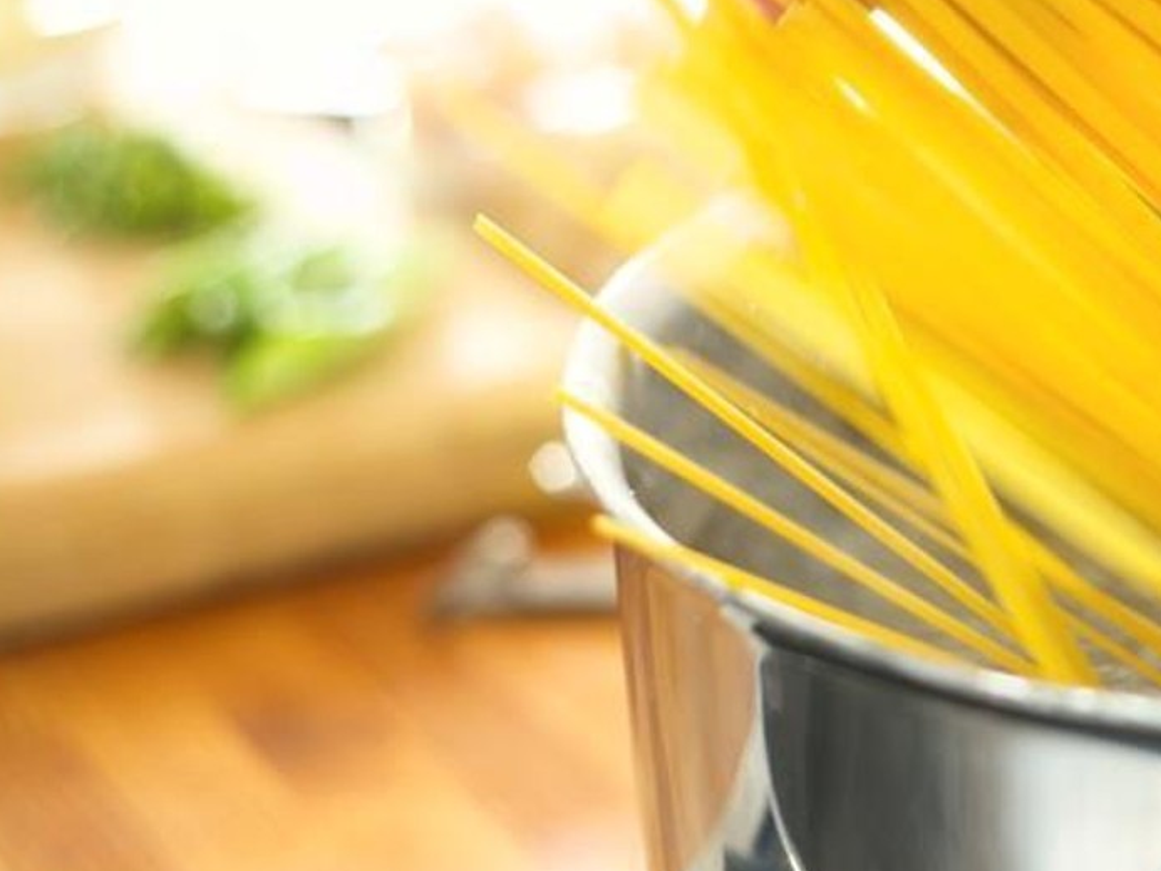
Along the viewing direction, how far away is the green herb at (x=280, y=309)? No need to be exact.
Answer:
roughly 102 cm
